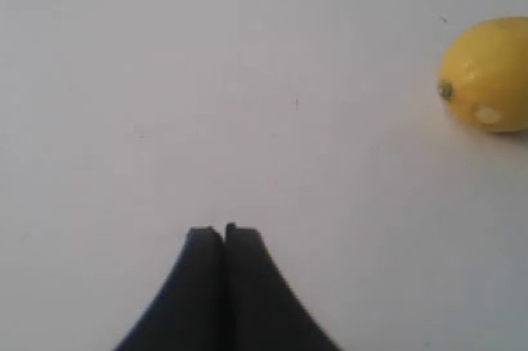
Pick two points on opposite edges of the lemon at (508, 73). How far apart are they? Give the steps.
Actual size: about 5.5 cm
Endpoints: (508, 17), (508, 133)
Apparent size = 133 - 17 = 116 px
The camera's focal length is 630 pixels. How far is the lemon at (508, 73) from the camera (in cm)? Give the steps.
Distance = focal length * actual size / apparent size = 630 * 5.5 / 116 = 29.9 cm
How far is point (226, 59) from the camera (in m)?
0.37
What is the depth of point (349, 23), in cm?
39.7
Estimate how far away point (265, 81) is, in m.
0.36
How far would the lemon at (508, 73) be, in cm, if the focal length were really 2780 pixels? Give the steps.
Distance = focal length * actual size / apparent size = 2780 * 5.5 / 116 = 131.8 cm
